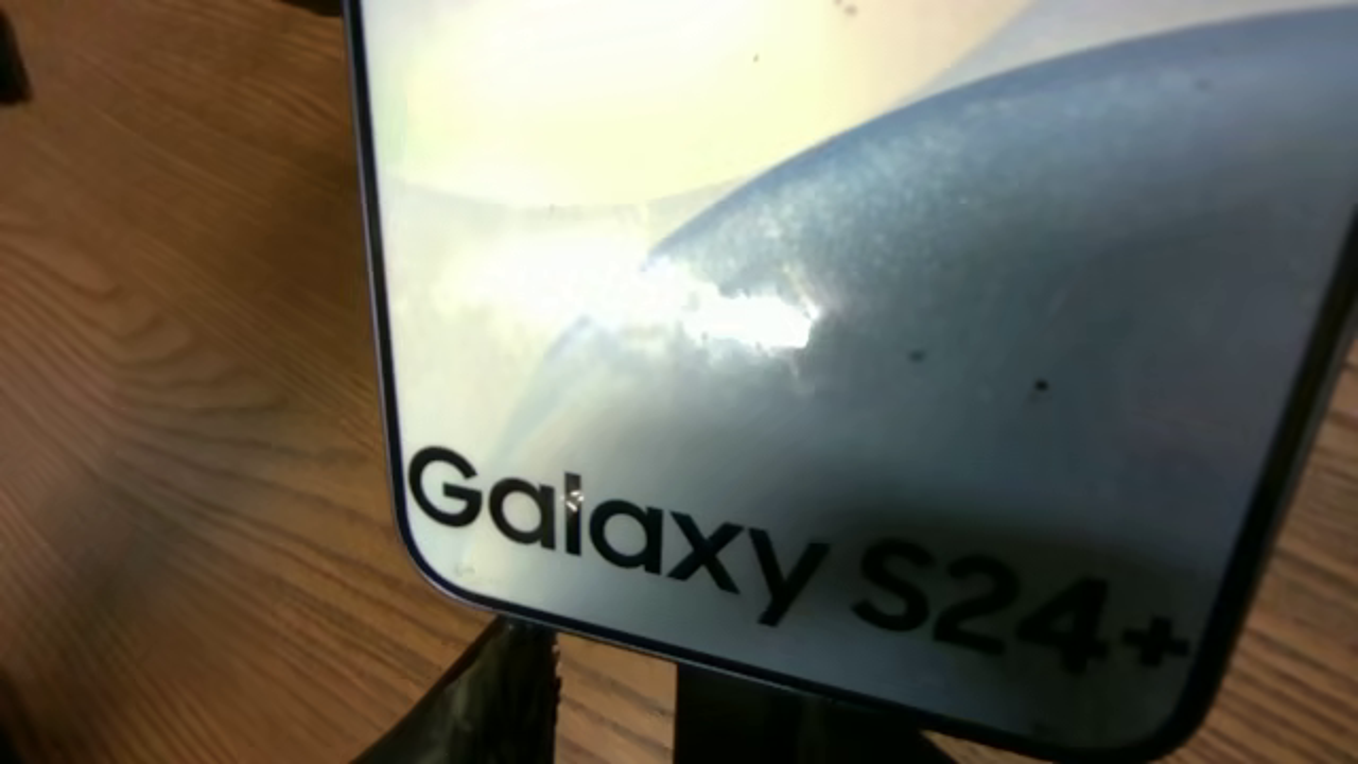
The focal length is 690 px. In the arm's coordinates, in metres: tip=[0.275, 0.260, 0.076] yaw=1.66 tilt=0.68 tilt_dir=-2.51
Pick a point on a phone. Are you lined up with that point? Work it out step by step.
Phone: at (864, 276)
Going straight down, the gripper lands at: (806, 562)
Gap right in the image ≈ 0.032 m
Gap up in the image ≈ 0.035 m
Image right, in the arm's axes = (cos(yaw), sin(yaw)) = (cos(1.66), sin(1.66)) = (-0.089, 0.996)
Image up, in the arm's axes = (-sin(yaw), cos(yaw)) = (-0.996, -0.089)
Move = gap right · image right + gap up · image up = 0.032 · (-0.089, 0.996) + 0.035 · (-0.996, -0.089) = (-0.038, 0.029) m
Target = tip + move = (0.275, 0.260) + (-0.038, 0.029) = (0.237, 0.289) m
Distance to move = √((-0.038)² + 0.029²) = 0.048 m
Lined up (within 0.02 m)? 0.048 ≥ 0.02, so no
